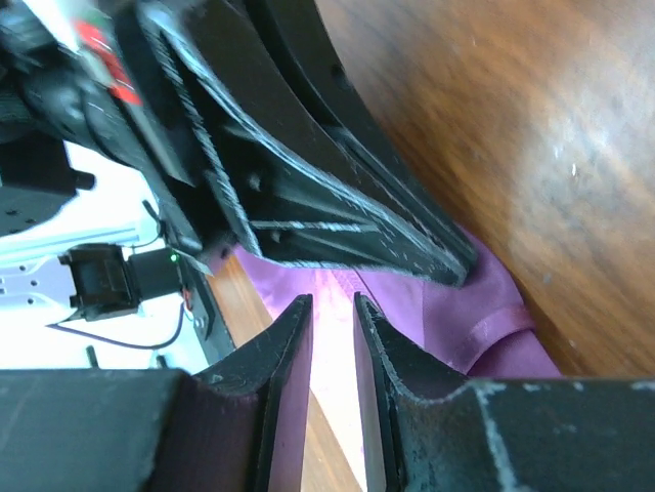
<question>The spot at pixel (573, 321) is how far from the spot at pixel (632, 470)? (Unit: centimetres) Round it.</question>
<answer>Around 11 centimetres.</answer>
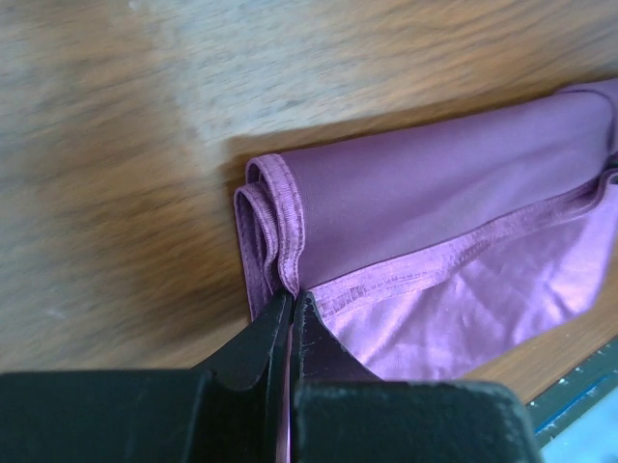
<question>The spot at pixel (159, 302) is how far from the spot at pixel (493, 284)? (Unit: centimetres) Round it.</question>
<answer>Around 18 centimetres.</answer>
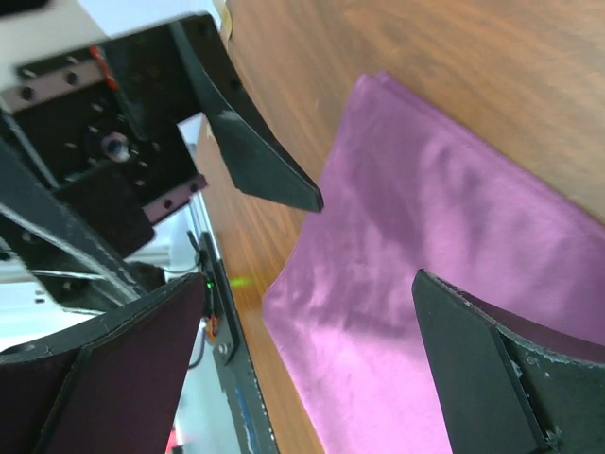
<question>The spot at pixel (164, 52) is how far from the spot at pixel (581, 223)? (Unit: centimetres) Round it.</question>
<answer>Around 21 centimetres.</answer>
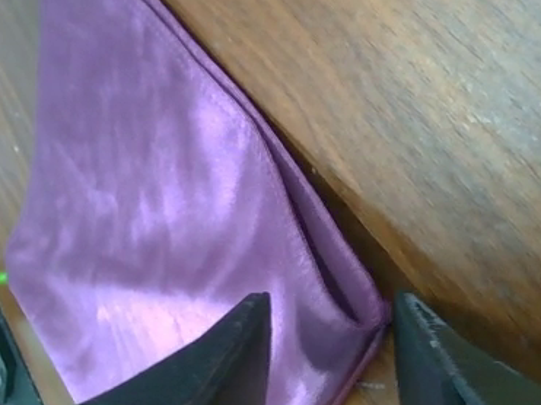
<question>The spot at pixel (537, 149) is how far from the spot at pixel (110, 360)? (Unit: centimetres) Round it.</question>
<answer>Around 27 centimetres.</answer>
